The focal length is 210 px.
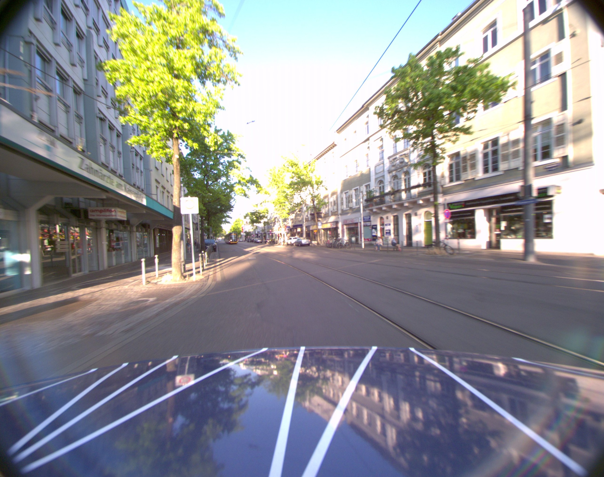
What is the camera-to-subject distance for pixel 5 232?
6616mm

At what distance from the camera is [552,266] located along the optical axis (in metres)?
9.21

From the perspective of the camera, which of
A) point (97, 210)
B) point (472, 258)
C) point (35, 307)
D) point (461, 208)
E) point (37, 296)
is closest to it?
point (35, 307)

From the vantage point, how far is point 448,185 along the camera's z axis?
17.0 m

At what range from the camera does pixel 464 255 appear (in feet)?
44.8

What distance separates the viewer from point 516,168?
518 inches

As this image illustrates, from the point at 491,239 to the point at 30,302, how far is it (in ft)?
76.2

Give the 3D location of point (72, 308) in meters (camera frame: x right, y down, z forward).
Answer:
(-5.92, 1.73, 5.45)

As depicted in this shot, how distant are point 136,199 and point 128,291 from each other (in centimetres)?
489

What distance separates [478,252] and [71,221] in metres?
22.9

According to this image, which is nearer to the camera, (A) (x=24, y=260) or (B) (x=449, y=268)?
(A) (x=24, y=260)

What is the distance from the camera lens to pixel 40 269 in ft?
24.0

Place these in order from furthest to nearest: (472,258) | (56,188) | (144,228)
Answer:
(144,228)
(472,258)
(56,188)

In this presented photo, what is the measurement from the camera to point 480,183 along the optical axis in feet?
49.3

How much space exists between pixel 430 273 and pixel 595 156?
444 inches

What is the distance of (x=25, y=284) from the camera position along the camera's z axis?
267 inches

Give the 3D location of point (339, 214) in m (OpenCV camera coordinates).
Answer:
(5.53, -4.05, 32.18)

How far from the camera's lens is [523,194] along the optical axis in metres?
9.90

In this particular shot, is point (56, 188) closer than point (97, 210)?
Yes

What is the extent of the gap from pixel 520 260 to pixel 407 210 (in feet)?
35.1

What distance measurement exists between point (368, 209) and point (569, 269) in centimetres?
1713

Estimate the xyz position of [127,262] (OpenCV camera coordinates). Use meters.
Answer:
(-12.76, 1.58, 15.37)
